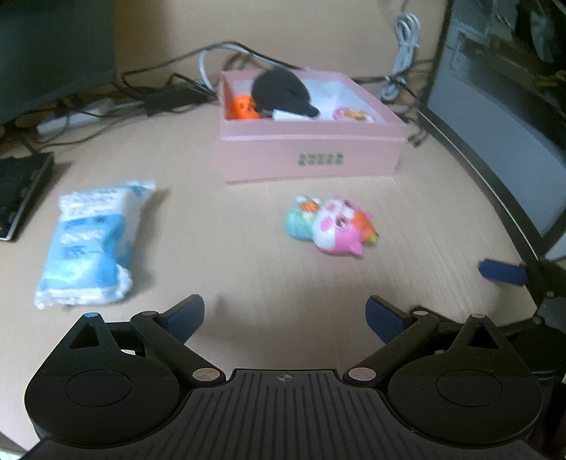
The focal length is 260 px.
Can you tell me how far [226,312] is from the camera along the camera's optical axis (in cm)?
18.0

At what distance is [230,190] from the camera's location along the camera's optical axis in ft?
0.865

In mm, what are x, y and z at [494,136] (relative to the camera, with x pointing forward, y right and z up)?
(262, 294, 137)

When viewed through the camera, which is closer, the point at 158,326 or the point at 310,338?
the point at 158,326

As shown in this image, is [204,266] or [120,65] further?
[120,65]

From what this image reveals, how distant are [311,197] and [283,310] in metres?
0.125

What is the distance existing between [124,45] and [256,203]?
16.98 inches

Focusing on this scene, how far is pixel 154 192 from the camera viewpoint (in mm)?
257

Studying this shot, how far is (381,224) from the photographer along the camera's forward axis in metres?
0.246

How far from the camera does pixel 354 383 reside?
2.32 inches

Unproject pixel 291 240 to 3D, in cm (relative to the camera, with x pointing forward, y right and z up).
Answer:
(22.7, 0.7, -0.5)

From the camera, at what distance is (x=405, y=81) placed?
43.2 cm

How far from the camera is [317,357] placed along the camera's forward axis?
0.162 metres

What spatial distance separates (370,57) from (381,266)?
0.434 metres

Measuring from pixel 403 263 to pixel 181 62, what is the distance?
1.598ft

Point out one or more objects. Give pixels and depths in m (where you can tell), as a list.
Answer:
- pink box (311, 154): 0.258 m
- orange toy (242, 108): 0.340 m
- black plush (283, 92): 0.308 m
- keyboard (21, 193)

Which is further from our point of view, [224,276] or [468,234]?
[468,234]

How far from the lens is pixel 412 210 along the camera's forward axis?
10.36 inches
